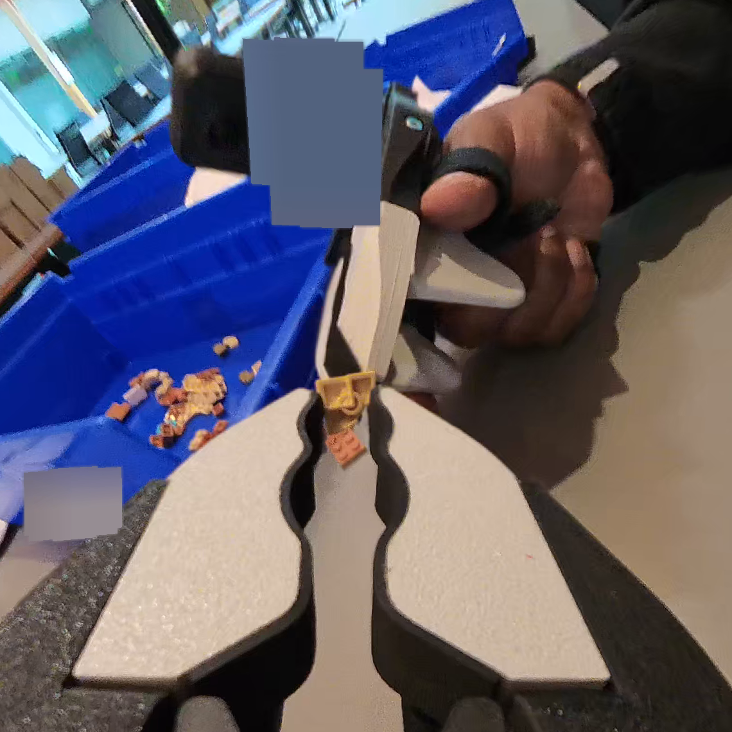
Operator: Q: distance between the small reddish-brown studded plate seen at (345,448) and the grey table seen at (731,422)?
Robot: About 16.6 centimetres apart.
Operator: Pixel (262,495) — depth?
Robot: The depth is 8.8 centimetres.
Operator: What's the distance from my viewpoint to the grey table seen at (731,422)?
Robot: The depth is 19.3 centimetres.
